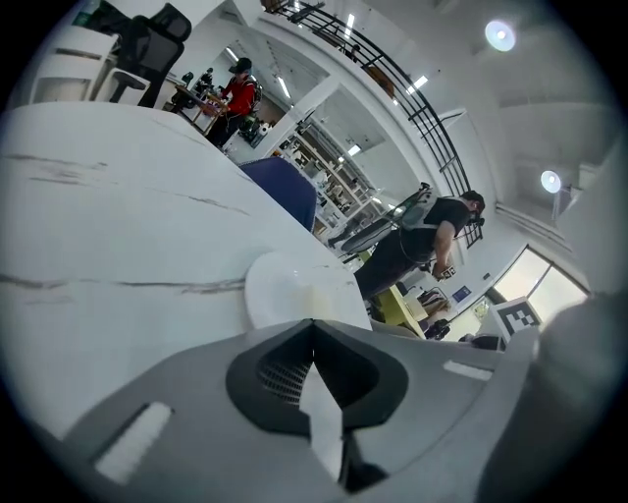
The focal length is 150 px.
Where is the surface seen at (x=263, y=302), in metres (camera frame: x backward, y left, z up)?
(-0.136, 0.048, -0.051)

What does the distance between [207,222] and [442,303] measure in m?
4.264

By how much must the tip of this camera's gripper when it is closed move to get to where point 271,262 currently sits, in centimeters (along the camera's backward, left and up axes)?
(-6.4, 5.8, 3.7)

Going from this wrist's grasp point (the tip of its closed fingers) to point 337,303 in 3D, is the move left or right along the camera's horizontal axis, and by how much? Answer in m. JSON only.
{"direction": "right", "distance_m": 0.032}

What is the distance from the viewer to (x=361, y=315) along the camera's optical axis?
281mm

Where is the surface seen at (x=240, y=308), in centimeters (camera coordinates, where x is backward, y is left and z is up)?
(-11.3, 6.1, -5.1)

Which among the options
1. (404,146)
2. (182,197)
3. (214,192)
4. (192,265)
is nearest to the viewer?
(192,265)

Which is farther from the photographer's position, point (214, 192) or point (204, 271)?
point (214, 192)

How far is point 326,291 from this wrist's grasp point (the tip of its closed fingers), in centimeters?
13.4

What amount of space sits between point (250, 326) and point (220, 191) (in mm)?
193

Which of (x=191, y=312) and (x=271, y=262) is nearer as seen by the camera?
(x=191, y=312)

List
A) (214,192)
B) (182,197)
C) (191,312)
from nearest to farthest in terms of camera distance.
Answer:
(191,312) → (182,197) → (214,192)

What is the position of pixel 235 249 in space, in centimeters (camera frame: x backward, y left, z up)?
(-15.2, 8.6, 0.0)

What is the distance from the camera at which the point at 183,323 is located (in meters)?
0.071

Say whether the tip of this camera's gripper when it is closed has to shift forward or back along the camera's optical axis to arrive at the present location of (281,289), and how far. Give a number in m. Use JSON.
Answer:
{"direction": "forward", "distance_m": 0.056}

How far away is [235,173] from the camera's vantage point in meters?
0.269

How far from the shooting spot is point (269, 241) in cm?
21.2

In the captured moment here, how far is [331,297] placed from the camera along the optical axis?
0.241 metres

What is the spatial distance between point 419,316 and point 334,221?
2.125m

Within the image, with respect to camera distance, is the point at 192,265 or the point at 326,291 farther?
the point at 326,291

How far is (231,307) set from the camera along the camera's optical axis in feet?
0.352

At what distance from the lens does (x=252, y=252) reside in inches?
6.67

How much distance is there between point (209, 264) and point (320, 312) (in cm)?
14.6

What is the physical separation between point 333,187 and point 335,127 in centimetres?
215.2

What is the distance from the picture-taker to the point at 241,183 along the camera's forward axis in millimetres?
266

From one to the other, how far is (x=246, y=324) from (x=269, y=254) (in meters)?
0.088

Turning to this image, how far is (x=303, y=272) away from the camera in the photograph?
8.95 inches
